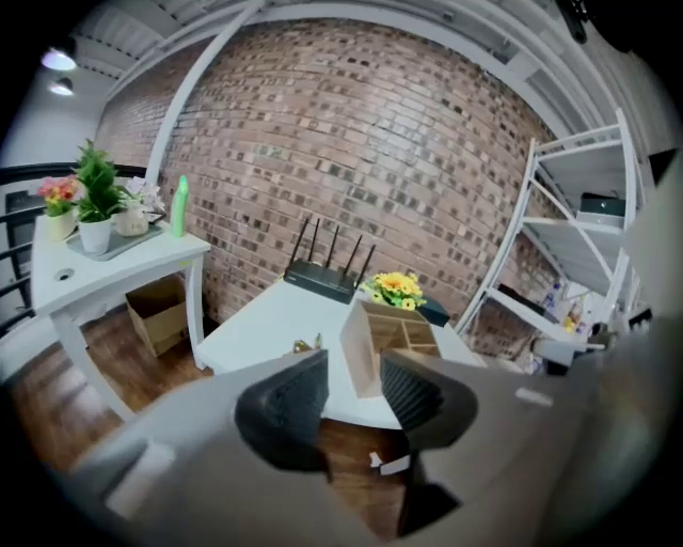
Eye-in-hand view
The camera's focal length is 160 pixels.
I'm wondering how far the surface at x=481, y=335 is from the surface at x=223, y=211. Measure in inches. I'd say 67.0 in.
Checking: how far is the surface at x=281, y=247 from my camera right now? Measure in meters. Somewhere near 0.740 m.
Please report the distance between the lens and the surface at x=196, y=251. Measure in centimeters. 44.6 cm, roughly.
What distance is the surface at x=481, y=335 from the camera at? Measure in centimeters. I'd say 82.2 cm.
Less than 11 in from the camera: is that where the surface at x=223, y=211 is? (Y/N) N
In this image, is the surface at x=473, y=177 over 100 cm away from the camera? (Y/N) N
